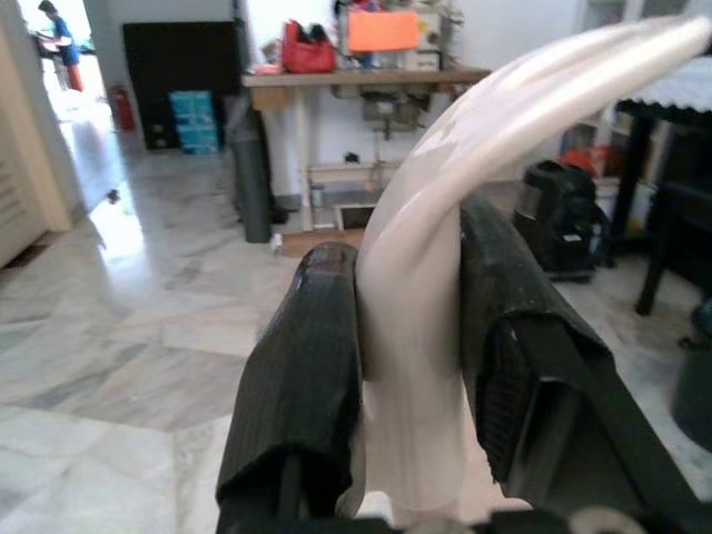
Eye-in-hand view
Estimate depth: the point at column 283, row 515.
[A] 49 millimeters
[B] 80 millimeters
B
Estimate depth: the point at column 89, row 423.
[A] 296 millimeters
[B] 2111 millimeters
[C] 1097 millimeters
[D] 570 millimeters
C
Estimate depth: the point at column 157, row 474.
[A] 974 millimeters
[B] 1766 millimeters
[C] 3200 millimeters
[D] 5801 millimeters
A
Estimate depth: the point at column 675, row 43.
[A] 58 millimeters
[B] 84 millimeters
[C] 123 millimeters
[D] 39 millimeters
B
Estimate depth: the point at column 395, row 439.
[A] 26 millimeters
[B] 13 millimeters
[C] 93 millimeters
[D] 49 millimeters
C
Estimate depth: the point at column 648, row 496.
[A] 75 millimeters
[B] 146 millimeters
A
